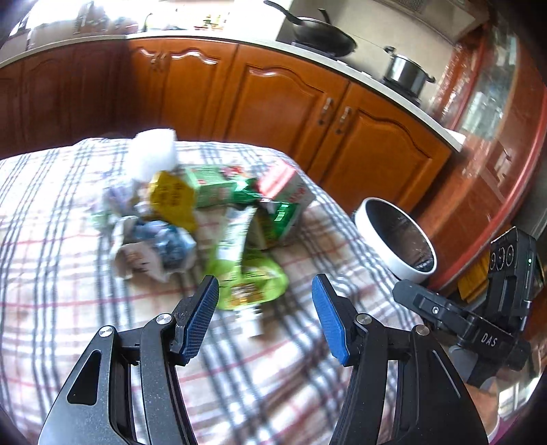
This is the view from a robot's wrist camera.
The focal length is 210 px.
Operator: For point 301,354 and point 284,405, which is farther from the camera?
Robot: point 301,354
Operator: need distance point 272,367 to point 209,367
Robot: 4.9 cm
Operator: Estimate, in the real 3D scene, the distance from point 315,397 to point 301,354.
Robot: 4.3 cm
Operator: Guess how far point 209,367 is from the lens.
Robot: 12.8 cm
Operator: In this picture, how far from the camera is point 94,242?
Robot: 16.2 cm
Operator: Depth check: is point 315,397 in front of point 148,183 from the camera's point of view? Reply YES or NO.
Robot: YES
Operator: Tell me the distance between the camera and point 272,367.
Robot: 14.0 cm
